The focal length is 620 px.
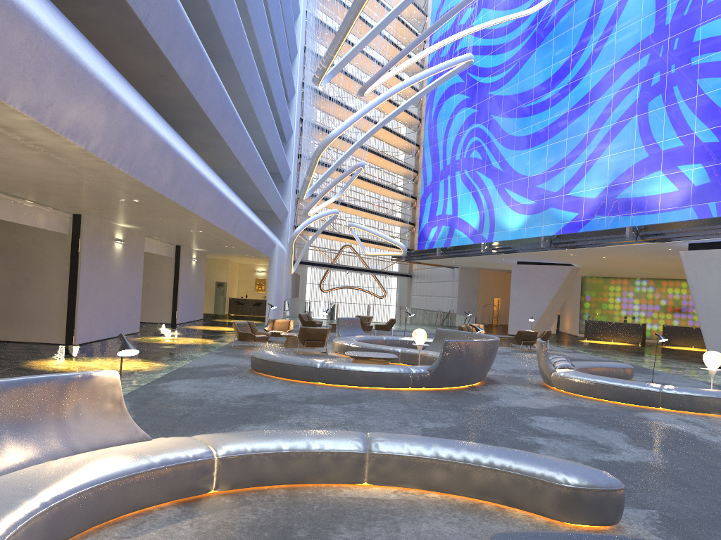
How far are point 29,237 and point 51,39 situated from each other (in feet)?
37.2

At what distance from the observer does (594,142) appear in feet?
87.1

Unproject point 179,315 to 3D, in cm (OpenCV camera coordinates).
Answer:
(-794, 106, 2743)

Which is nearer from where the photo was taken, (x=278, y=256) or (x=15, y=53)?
(x=15, y=53)

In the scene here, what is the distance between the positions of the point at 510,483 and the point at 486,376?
960 centimetres

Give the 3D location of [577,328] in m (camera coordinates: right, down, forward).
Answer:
(13.40, 2.32, 38.61)

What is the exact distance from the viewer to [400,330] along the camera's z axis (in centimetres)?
3221

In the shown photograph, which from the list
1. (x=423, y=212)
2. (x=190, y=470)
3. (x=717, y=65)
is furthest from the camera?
(x=423, y=212)

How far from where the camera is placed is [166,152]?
11028 mm

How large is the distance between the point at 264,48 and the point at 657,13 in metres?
15.2

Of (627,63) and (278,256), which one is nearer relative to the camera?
(627,63)

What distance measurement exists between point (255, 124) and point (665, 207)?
685 inches

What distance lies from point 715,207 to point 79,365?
19.8 meters

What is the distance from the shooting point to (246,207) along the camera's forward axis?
2317 centimetres

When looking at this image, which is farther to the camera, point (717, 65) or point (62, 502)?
point (717, 65)

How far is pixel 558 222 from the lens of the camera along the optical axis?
2852cm

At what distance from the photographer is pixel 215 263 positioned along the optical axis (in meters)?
39.6

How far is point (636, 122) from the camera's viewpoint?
958 inches

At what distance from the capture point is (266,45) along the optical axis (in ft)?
82.0

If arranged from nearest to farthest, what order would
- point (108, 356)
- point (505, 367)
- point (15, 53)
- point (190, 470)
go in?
1. point (190, 470)
2. point (15, 53)
3. point (108, 356)
4. point (505, 367)

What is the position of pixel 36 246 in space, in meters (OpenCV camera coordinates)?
(-8.43, -1.17, 16.27)

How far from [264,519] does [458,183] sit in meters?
34.6

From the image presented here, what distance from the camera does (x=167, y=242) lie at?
85.7ft
